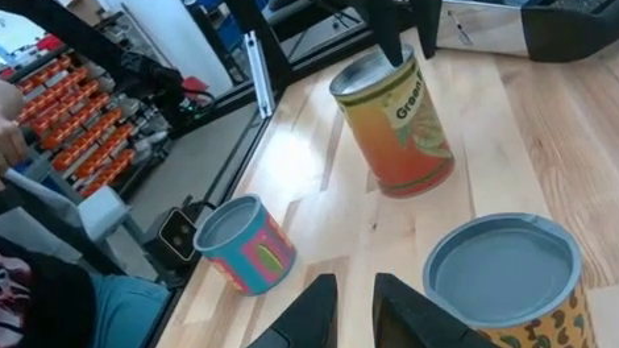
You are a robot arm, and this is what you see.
Relative to my gripper, is the perforated metal grater on the left or the right?
right
For the hand to aim right at the perforated metal grater, up or down according to its camera?
up
What is the depth value of the perforated metal grater, in centimetres? Roughly is fine.
~38 cm
